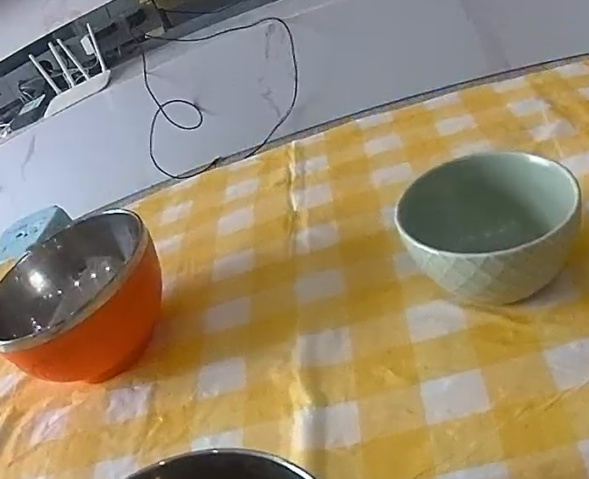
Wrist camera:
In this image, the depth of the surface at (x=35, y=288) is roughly 0.397 m.
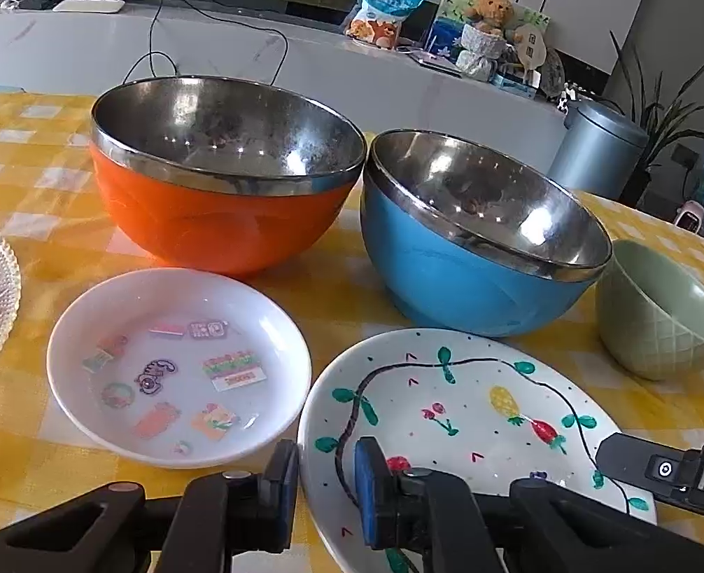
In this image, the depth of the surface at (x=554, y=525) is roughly 0.078 m.
